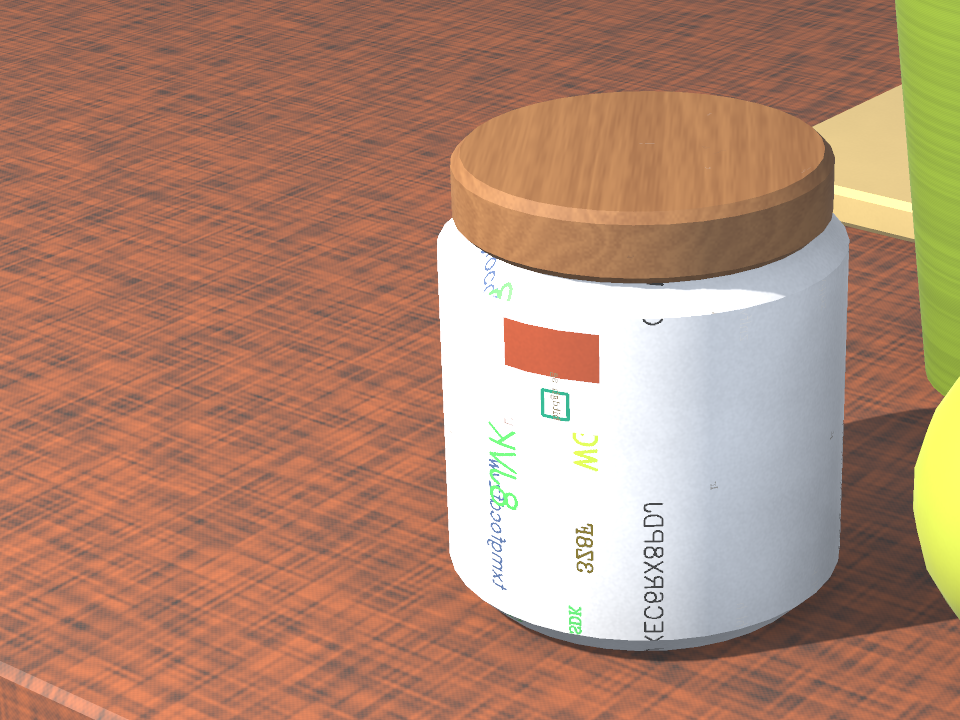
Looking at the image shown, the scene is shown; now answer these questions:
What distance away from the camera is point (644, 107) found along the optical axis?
0.53 meters

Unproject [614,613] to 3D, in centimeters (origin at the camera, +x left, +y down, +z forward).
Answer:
(-2.7, 5.2, 50.0)

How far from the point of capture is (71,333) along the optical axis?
26.49 inches

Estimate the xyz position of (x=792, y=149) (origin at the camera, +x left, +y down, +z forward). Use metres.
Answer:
(-0.064, -0.043, 0.499)

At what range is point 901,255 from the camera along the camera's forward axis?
0.71 metres

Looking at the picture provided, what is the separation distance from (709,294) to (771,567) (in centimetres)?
6.4

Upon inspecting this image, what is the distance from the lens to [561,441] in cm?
48.8

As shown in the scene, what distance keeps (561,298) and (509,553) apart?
0.06m

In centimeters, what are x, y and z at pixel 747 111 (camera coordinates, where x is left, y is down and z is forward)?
(-5.7, -5.3, 52.2)

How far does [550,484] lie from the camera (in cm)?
49.3

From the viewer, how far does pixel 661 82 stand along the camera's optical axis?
861 mm

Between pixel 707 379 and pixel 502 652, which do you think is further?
pixel 502 652

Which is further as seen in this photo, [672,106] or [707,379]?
[672,106]

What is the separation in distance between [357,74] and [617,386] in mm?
422

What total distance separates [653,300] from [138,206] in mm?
324

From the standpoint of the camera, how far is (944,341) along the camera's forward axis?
0.61m

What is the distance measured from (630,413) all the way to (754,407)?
2.5 centimetres

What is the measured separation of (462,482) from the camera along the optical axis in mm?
515

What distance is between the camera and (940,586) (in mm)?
487

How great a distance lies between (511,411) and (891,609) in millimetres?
96
